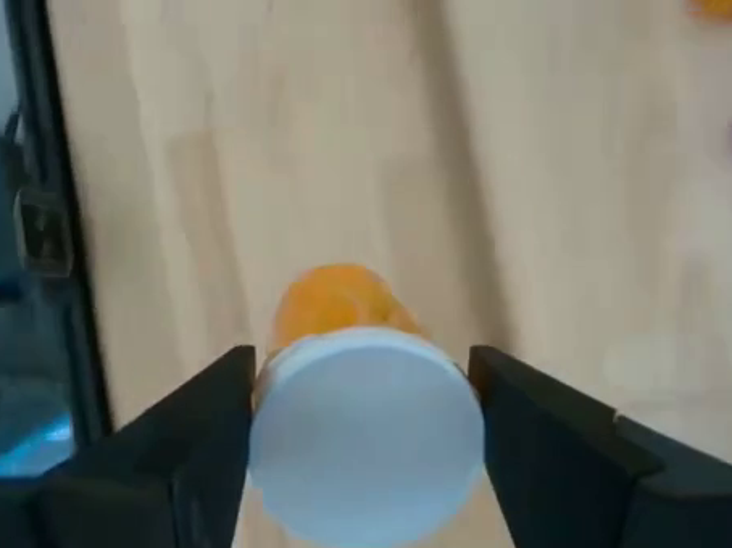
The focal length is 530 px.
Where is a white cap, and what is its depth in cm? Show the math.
Position in the image: (363, 426)
Edge pixels: (250, 440), (484, 440)
Size in the image = 484 − 250 = 234 px
True size ≈ 4.2 cm
Depth = focal length × true size / size in the image = 530 × 4.2 / 234 = 9.5 cm
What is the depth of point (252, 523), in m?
0.321
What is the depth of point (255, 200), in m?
0.327
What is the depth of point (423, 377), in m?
0.092
